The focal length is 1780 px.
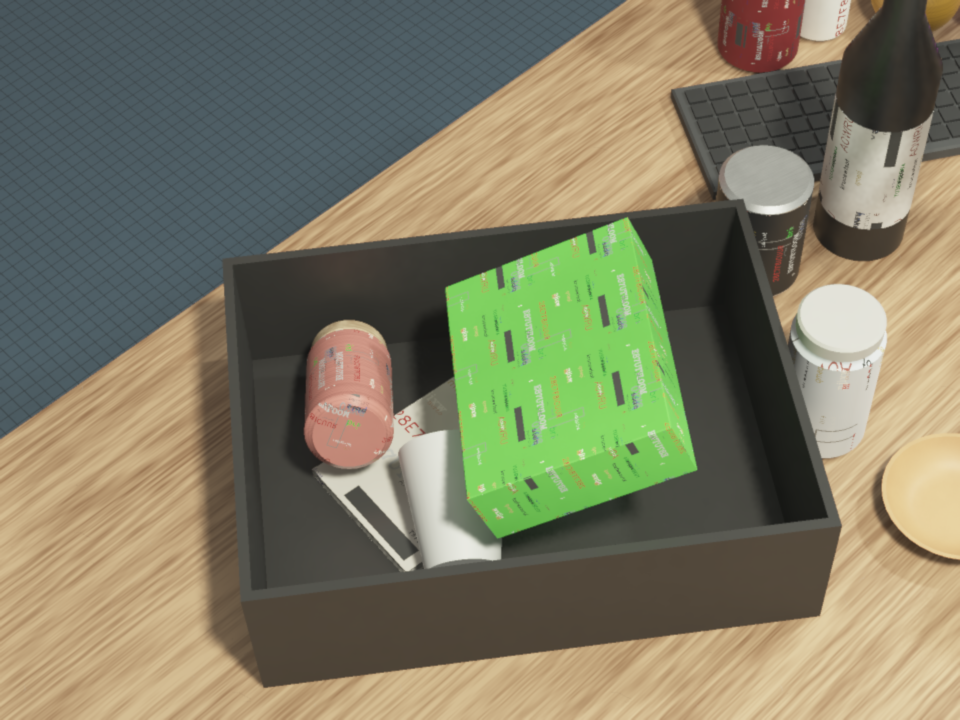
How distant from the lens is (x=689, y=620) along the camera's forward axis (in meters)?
1.258

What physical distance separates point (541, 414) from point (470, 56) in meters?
1.743

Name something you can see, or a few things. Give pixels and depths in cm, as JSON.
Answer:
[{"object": "can", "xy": [772, 205], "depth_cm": 137.5}]

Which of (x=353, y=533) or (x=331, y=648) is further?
(x=353, y=533)

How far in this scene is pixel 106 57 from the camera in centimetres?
289.1

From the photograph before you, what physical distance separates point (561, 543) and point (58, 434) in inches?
15.97

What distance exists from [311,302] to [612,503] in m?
0.280

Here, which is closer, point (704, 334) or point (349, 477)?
point (349, 477)

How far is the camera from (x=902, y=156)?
54.61 inches

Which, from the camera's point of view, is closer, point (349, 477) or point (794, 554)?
point (794, 554)

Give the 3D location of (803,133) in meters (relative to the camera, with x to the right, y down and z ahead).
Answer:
(0.282, -0.197, 1.552)

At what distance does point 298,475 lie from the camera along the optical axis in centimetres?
136.2

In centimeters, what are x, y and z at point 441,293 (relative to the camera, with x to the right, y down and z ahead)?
(-3.0, -5.2, 139.7)

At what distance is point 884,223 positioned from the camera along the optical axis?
1.447m

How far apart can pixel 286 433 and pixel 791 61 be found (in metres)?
0.594

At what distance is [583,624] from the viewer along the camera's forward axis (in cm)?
124.3

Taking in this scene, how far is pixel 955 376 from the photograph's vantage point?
1406mm

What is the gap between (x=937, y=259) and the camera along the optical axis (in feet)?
4.860
